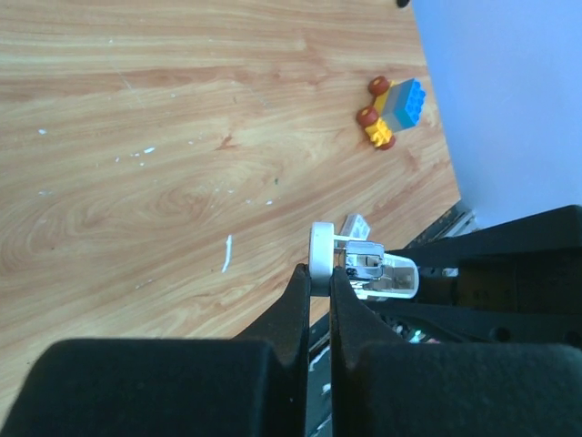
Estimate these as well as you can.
### which one is more distant the surface at (320, 383) or the surface at (196, 335)
surface at (196, 335)

### Compared with the surface at (176, 352), is the surface at (31, 357) farther from the camera? Reply YES or NO.
YES

### How far is it from the surface at (502, 253) over to the surface at (31, 357)? (in centimetres) Number only.
27.8

### Tell me the distance between the camera and the surface at (218, 137). (in centimetres) Number only.
36.1

### What's the distance to the surface at (502, 253) from the camera position? (in centimetres) Number only.
19.9

### Is it more than 150 cm from the camera to the surface at (430, 83)? Reply YES or NO.
NO

### The surface at (430, 83) from the surface at (176, 352), distance? (in centimetres) Number only.
77.8

### What distance separates the surface at (218, 137) from the surface at (196, 335)? (in centimetres) Number only.
17.2

